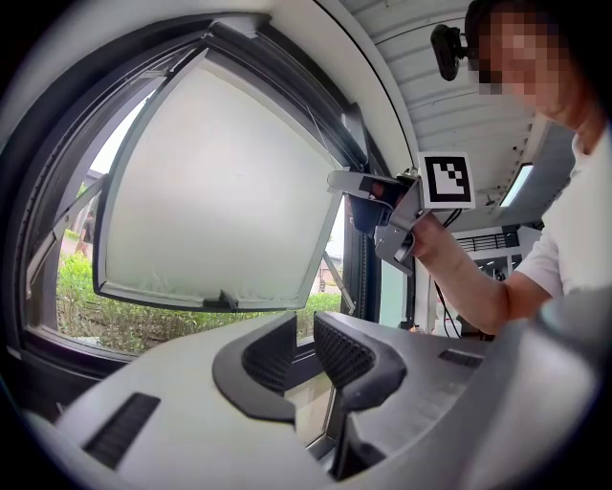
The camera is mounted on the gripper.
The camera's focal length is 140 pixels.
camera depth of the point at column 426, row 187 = 12.1 centimetres
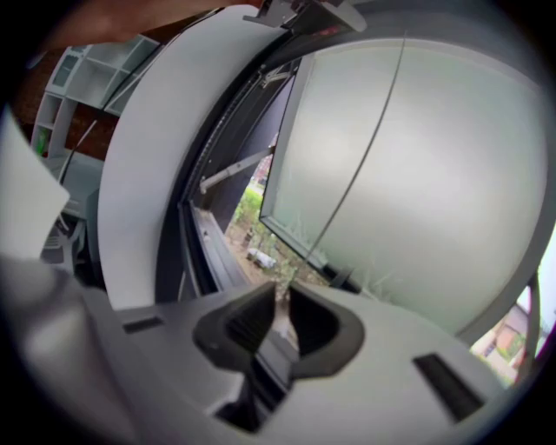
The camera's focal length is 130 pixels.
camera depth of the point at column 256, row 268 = 179.7 centimetres
